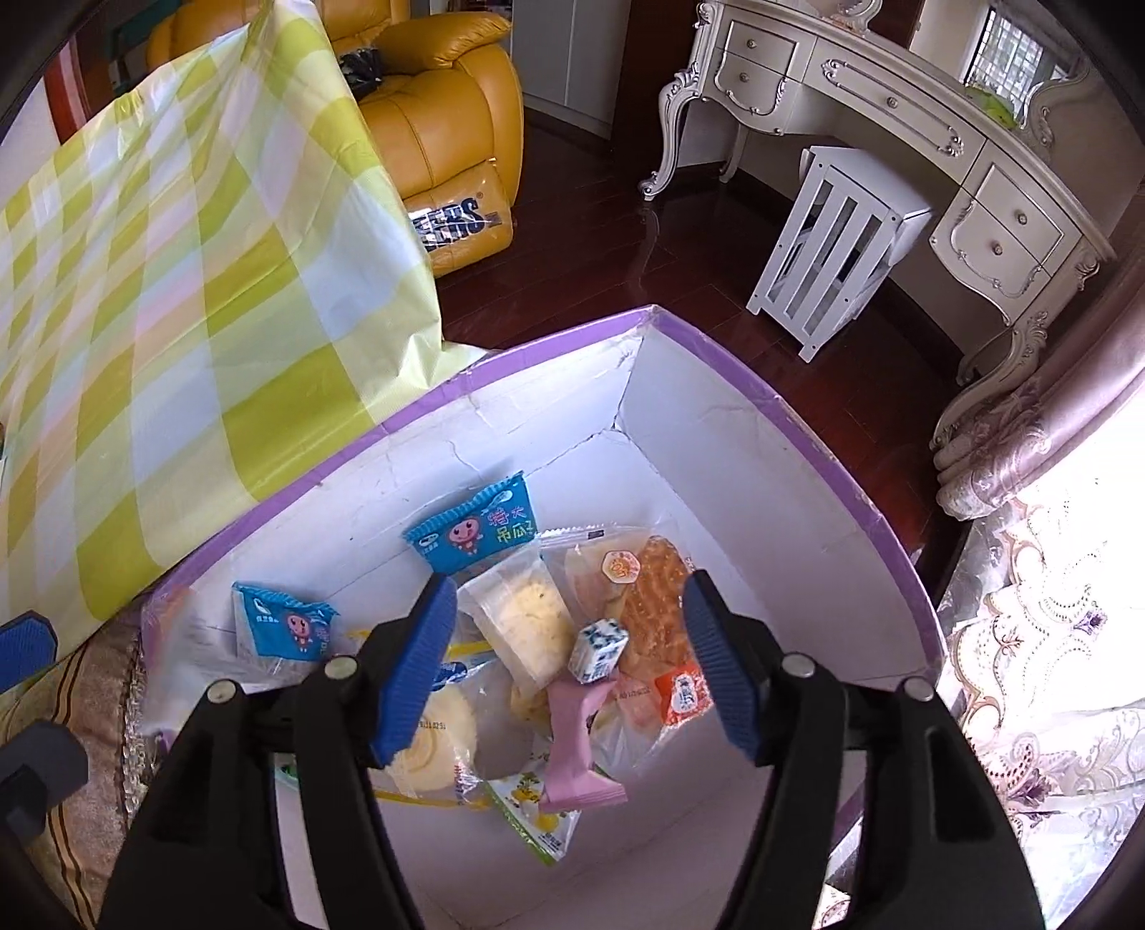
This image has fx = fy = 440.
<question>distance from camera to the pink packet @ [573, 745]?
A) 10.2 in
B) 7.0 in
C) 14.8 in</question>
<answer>B)</answer>
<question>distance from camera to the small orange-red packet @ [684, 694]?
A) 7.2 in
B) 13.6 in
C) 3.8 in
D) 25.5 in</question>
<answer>A)</answer>
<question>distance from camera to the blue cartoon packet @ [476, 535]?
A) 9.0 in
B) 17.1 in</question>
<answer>A)</answer>
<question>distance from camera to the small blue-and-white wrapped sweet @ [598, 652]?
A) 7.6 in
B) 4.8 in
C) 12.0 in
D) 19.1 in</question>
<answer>A)</answer>
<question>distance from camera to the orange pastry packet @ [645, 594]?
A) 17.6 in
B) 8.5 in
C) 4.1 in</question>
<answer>B)</answer>
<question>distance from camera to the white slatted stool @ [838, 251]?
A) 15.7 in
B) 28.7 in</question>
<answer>B)</answer>
